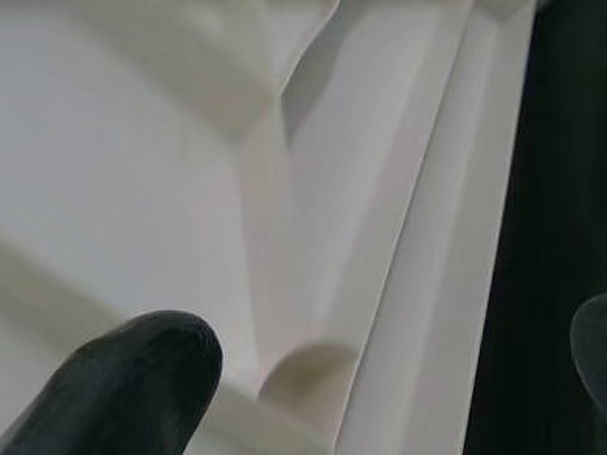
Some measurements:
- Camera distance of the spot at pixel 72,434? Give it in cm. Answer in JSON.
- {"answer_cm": 6.3}
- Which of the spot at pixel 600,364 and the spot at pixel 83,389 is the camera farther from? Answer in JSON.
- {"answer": "spot at pixel 600,364"}
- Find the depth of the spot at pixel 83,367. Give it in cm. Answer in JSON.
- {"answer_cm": 7.5}
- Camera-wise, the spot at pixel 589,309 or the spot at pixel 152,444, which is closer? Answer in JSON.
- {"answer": "spot at pixel 152,444"}
